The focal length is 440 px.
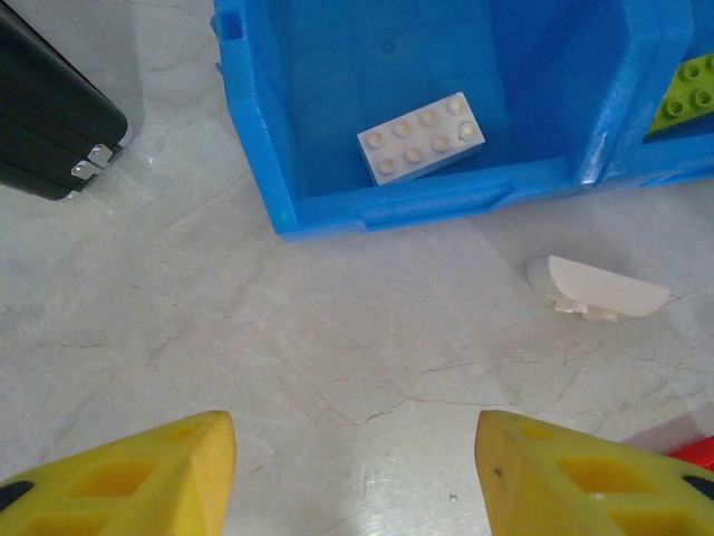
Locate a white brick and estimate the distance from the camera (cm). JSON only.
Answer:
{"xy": [422, 136], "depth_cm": 23.9}

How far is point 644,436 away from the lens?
0.245m

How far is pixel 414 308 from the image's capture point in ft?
0.836

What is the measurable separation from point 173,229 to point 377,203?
13.3cm

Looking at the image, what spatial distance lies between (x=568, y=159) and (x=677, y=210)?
0.109m

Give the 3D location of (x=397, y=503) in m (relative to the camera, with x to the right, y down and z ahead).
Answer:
(0.027, 0.132, 0.246)

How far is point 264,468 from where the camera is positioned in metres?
0.249

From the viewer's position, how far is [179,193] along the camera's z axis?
10.40 inches

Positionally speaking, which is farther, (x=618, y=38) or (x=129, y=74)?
(x=129, y=74)

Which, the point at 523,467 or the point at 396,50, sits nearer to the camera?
the point at 523,467

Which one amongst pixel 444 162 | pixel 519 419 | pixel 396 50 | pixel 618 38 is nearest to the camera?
pixel 519 419

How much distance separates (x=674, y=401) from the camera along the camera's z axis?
24.6 centimetres

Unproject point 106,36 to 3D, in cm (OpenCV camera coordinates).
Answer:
(-15.4, -14.7, 27.4)

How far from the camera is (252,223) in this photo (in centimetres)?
26.1

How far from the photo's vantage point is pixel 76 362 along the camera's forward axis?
0.257 meters

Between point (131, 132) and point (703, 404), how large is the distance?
36.3 cm

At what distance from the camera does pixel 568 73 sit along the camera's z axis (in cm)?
19.2

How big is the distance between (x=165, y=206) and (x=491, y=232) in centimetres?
19.5

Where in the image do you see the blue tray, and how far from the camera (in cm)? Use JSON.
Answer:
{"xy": [392, 208], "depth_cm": 20.5}
